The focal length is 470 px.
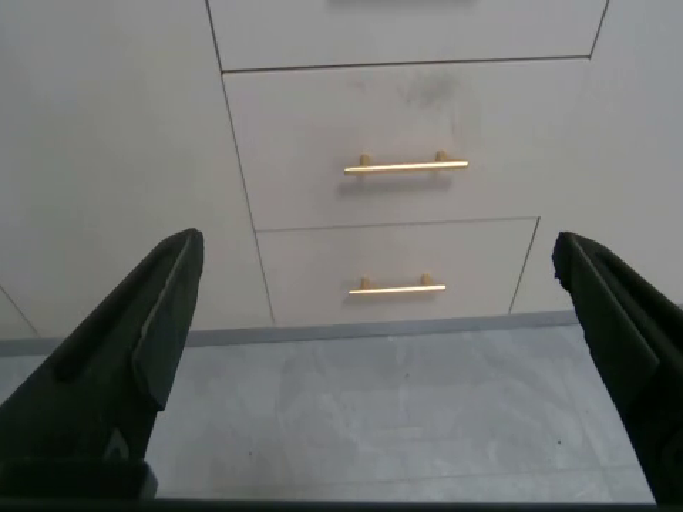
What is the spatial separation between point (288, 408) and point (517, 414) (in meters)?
0.368

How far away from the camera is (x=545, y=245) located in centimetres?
70.3

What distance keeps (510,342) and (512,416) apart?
5.05 inches

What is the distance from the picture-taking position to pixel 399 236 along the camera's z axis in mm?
669

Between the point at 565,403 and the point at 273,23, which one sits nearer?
the point at 273,23

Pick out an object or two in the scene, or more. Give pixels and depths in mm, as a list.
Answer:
- level brass bar handle (406,165): 578 mm

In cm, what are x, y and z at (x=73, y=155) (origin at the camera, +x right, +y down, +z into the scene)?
(-32.1, -12.0, 55.7)

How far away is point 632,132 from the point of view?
568 mm

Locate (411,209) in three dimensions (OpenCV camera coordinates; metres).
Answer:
(0.096, -0.063, 0.637)

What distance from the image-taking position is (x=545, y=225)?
67.1 cm

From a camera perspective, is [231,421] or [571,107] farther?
[231,421]

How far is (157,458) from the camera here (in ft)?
2.356

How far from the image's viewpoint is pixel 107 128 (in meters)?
0.532

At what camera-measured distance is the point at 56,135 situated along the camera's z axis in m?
0.537

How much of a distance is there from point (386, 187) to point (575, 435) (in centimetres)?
49.4

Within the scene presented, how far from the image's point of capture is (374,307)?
2.638 feet

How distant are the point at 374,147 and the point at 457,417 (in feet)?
1.475

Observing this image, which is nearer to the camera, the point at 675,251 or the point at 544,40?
the point at 544,40
